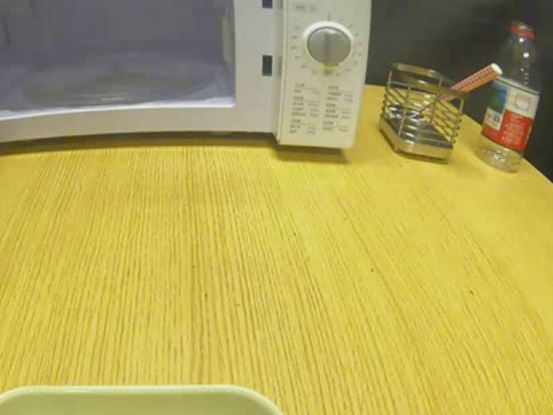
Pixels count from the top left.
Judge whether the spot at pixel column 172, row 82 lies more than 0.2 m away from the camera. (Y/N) Y
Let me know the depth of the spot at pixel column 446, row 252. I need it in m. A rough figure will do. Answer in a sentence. The spot at pixel column 446, row 252 has a depth from the camera of 0.33 m.
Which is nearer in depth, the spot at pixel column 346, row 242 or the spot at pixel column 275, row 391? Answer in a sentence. Of the spot at pixel column 346, row 242 and the spot at pixel column 275, row 391, the one in front from the camera's view is the spot at pixel column 275, row 391.
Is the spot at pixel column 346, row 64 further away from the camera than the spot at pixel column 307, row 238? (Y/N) Y
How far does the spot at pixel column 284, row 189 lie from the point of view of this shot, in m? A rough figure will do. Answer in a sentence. The distance from the camera to the spot at pixel column 284, row 189 is 0.38 m.
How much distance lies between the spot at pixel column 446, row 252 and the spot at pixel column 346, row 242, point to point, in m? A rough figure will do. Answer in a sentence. The Euclidean distance from the spot at pixel column 446, row 252 to the spot at pixel column 346, row 242 measures 0.09 m.
